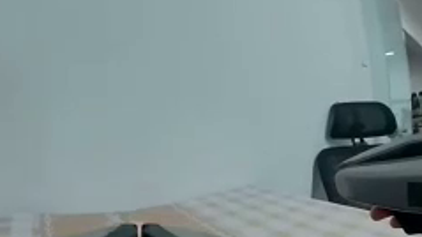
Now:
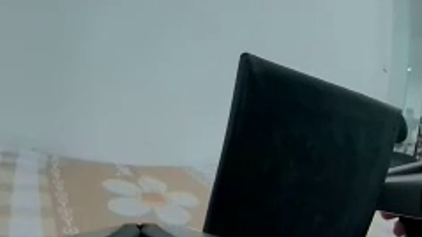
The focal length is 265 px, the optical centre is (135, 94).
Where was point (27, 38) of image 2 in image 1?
[4, 110]
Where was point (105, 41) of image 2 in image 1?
[76, 101]
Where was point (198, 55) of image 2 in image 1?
[168, 97]
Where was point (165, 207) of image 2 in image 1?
out of view
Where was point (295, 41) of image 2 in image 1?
[264, 62]
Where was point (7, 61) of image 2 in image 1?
out of view
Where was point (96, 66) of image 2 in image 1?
[72, 125]
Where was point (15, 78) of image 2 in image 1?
out of view
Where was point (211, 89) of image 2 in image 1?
[186, 126]
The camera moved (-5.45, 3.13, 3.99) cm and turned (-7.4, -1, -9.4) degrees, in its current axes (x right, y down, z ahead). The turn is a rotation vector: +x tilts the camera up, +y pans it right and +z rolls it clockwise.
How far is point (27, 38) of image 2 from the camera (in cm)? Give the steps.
In image 1: (4, 110)
Lens distortion: too large to triangulate
Estimated depth ≈ 50.3 cm
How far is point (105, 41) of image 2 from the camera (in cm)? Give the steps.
In image 1: (76, 101)
Lens distortion: small
Without the rotation = (76, 101) rotated by (7.4, 1, 9.4) degrees = (83, 57)
Shift in x = 83 - 105 = -22 px
Pixels from centre = 83 - 135 = -52 px
Depth = (focal length * move right - pixels from centre * move ahead) / shift = (265 * (-5.45) - (-52) * 3.99) / (-22) = (-1444.25 - (-207.48)) / (-22) = -1236.77 / (-22) = 56.2 cm
